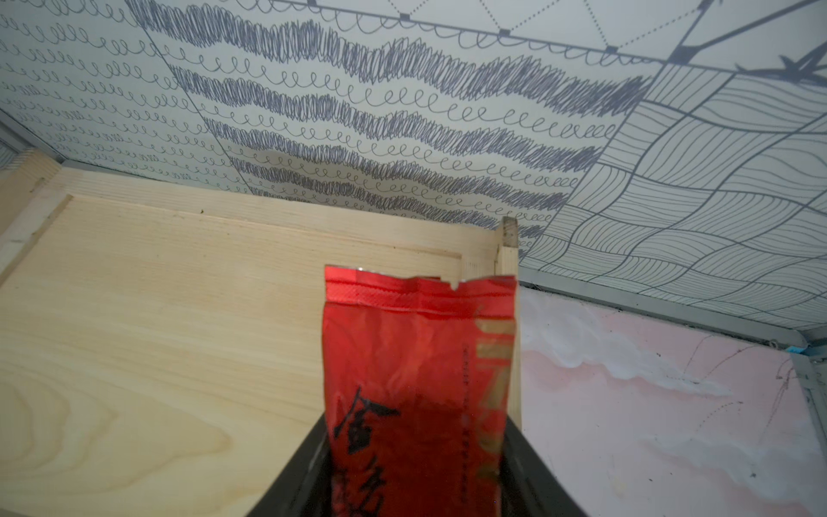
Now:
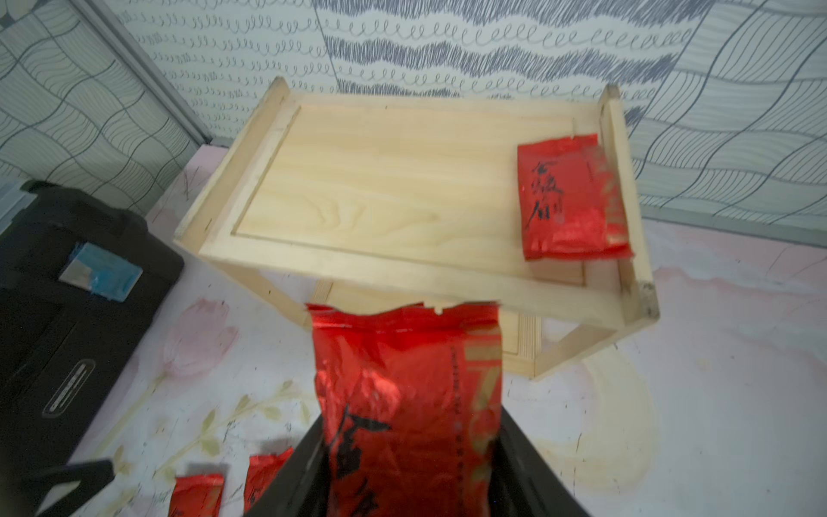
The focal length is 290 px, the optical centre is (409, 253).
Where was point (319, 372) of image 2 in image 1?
moved
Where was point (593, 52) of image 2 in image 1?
[507, 132]
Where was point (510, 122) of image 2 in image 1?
[376, 254]
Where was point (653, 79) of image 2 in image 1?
[575, 169]
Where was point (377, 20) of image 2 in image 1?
[234, 56]
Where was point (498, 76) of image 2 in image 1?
[401, 142]
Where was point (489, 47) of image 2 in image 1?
[384, 110]
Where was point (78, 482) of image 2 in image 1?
out of view
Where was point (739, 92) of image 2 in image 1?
[664, 193]
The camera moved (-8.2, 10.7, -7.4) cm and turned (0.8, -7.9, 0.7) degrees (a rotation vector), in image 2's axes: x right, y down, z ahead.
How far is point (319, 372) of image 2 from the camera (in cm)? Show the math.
Same point in image 1: it moved, so can't triangulate
Estimated depth ~ 7.2 cm
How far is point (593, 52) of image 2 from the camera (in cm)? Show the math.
Same point in image 1: (507, 132)
Lens distortion: small, but non-square pixels can throw off triangulation
Estimated depth ~ 31.2 cm
